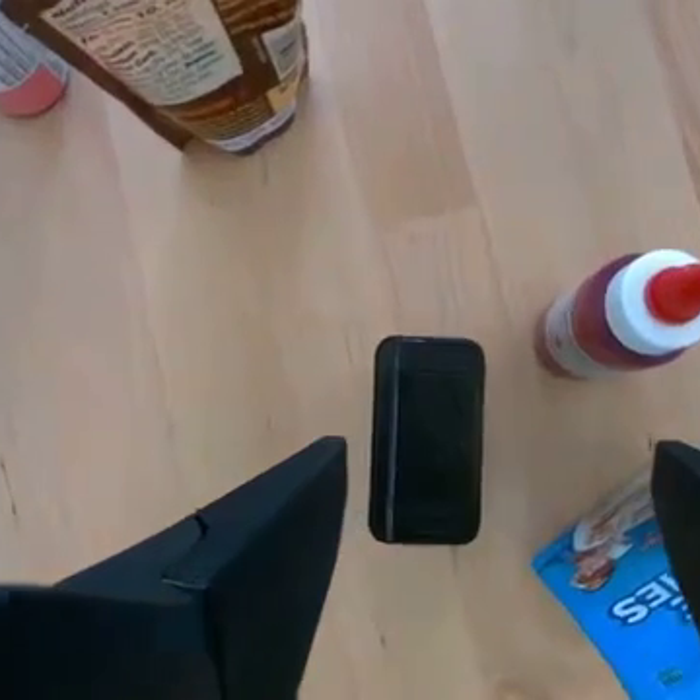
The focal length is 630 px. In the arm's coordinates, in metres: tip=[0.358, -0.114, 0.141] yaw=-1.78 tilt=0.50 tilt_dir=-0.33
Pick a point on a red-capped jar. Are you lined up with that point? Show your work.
Red-capped jar: pixel (634, 317)
Going straight down, the gripper lands at: (462, 459)
Error right in the image ≈ 0.045 m
Error up in the image ≈ 0.037 m
Image right, in the arm's axes = (cos(yaw), sin(yaw)) = (cos(-1.78), sin(-1.78)) = (-0.208, -0.978)
Image up, in the arm's axes = (-sin(yaw), cos(yaw)) = (0.978, -0.208)
Move = error right × image right + error up × image up = 0.045 × (-0.208, -0.978) + 0.037 × (0.978, -0.208) = (0.027, -0.052) m
Goal = tip + move = (0.358, -0.114) + (0.027, -0.052) = (0.385, -0.166) m
Distance to move = √(0.027² + (-0.052)²) = 0.059 m
Lined up (within 0.02 m)? 0.059 ≥ 0.02, so no
